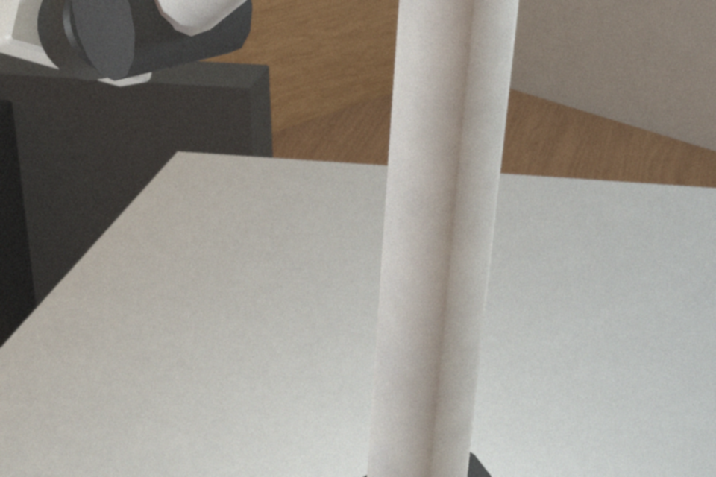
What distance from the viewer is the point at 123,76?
84.3 cm

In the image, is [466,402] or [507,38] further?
[466,402]

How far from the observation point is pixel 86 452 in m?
1.288

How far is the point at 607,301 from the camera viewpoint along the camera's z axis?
1520 millimetres

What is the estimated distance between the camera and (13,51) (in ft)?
3.220

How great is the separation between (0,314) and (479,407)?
1.839 m

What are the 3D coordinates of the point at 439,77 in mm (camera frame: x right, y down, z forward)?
(36, -71, 690)

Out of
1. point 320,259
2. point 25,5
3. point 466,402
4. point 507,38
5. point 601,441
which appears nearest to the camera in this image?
point 507,38

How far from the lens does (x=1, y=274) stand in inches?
117.75

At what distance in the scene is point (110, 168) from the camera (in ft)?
9.819

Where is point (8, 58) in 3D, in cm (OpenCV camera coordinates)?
(-68.0, -35.1, 303.3)

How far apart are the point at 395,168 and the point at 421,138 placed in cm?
2.6

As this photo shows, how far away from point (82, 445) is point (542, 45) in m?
3.380

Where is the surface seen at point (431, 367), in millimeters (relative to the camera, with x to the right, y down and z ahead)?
(36, 64, 767)

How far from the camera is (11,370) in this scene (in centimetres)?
141.7

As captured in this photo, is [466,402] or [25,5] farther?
[25,5]

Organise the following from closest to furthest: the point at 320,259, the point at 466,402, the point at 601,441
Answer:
the point at 466,402 < the point at 601,441 < the point at 320,259

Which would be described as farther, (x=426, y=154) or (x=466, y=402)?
(x=466, y=402)

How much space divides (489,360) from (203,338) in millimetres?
269

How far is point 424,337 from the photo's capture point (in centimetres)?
75.8

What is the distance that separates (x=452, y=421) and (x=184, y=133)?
2.190 metres

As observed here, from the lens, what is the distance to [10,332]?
305.4cm

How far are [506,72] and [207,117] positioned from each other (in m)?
2.231
